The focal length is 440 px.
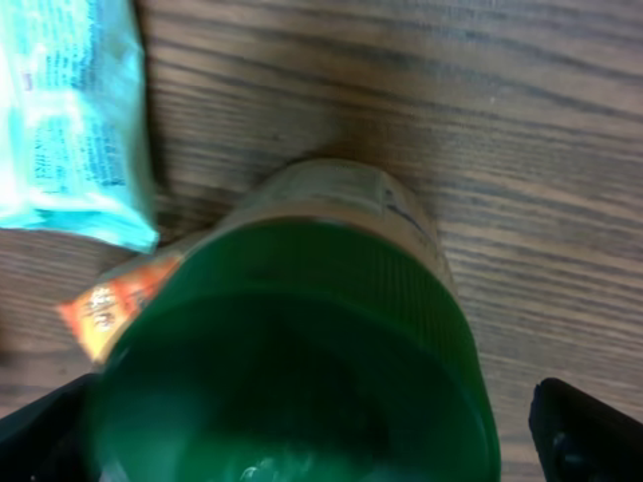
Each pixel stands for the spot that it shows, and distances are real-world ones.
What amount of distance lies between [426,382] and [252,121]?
9.8 centimetres

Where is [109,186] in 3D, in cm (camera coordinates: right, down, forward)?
(-5.9, -1.5, 12.1)

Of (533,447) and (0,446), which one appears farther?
(533,447)

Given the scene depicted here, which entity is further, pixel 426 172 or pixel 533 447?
pixel 533 447

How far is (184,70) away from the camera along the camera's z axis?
129mm

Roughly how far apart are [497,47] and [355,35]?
39 mm

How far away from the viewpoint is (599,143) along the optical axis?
0.122m

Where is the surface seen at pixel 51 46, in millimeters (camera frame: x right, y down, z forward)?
(-68, -49, 110)

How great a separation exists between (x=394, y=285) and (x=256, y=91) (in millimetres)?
87

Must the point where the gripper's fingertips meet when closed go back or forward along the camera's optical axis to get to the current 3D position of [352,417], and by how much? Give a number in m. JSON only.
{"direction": "back", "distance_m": 0.033}

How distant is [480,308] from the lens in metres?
0.146

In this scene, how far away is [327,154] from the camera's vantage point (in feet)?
0.437

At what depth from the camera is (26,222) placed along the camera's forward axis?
5.01 inches

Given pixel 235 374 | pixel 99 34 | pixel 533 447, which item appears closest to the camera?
pixel 235 374

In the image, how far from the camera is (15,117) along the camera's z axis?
0.116 meters

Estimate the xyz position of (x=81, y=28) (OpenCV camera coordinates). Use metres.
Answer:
(-0.061, -0.054, 0.109)

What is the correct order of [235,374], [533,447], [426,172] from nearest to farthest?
[235,374]
[426,172]
[533,447]

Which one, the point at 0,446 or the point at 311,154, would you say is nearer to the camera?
the point at 0,446

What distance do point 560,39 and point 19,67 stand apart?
14.3 centimetres

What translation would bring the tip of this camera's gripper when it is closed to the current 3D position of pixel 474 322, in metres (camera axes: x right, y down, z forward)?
(0.052, -0.007, 0.053)

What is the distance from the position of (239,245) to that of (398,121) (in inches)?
3.01

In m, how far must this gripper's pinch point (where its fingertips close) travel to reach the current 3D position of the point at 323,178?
0.053

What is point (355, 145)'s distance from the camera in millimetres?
131

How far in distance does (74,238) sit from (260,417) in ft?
0.411

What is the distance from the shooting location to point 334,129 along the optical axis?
0.130 m

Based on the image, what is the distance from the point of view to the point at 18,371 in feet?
0.601

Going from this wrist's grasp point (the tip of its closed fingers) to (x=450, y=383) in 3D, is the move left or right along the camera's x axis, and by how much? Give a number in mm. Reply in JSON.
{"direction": "right", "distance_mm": 17}
